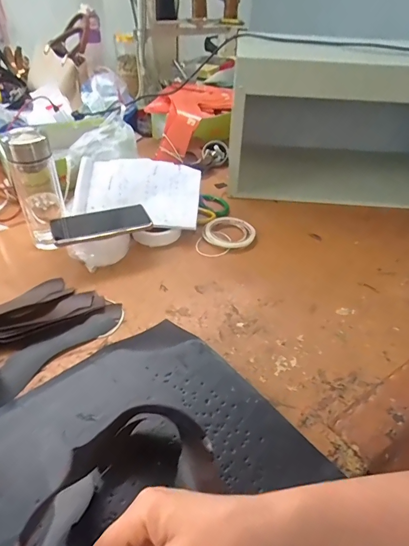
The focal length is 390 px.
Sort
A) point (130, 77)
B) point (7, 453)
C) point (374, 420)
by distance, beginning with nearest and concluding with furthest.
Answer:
point (7, 453), point (374, 420), point (130, 77)

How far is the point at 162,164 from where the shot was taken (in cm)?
73.0

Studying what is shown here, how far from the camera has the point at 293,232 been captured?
2.460 ft

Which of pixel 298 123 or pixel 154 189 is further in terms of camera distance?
pixel 298 123

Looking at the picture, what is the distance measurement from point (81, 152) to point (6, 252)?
259mm

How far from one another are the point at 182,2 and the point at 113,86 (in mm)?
444

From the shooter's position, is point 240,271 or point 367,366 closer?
point 367,366

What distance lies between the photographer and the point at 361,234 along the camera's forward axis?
72.9 cm

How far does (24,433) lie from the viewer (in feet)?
1.34

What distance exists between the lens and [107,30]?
2068 mm

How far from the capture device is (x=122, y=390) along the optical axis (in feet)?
1.50

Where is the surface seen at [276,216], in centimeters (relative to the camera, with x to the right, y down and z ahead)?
(14.6, -11.3, 78.1)

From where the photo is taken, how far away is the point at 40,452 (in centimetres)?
39.6

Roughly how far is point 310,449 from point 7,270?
53.9 centimetres

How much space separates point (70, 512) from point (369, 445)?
1.040ft

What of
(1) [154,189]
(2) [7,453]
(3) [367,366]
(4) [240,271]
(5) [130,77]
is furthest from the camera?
(5) [130,77]

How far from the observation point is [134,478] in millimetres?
385

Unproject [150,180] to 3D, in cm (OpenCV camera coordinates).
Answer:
(-10.2, -17.6, 73.4)

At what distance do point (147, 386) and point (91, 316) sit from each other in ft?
0.53

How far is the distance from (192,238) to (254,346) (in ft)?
0.87

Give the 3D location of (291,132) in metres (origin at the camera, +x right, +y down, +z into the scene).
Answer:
(0.234, -0.375, 1.030)

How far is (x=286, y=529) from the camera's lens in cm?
25.4

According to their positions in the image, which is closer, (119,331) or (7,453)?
(7,453)
